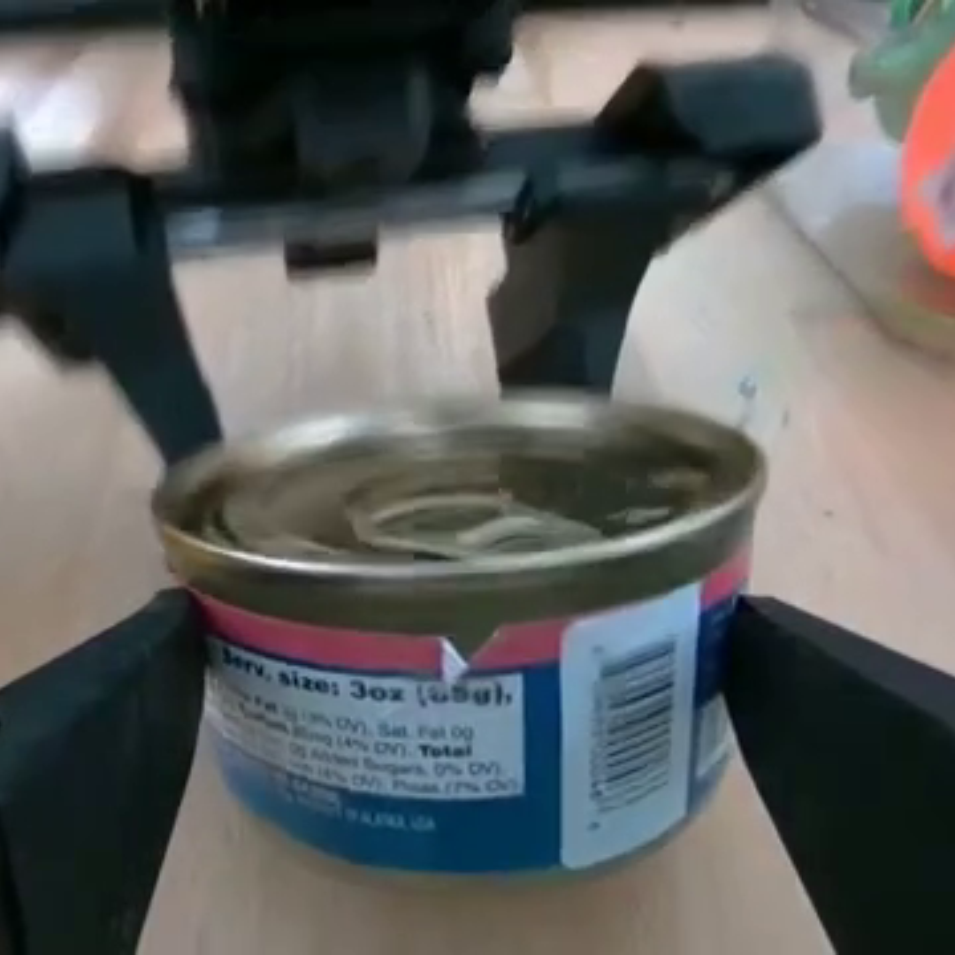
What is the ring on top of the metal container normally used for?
Pulling the lid open.
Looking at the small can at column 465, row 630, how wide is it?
around 6.1 cm
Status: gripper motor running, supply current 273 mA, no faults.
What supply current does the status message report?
The reported supply current is 273 mA.
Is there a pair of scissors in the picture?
No, there isn't.
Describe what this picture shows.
A short can with a blue and pink label sits between black gripper fingers above a light wooden surface, with green and orange items at the upper right.
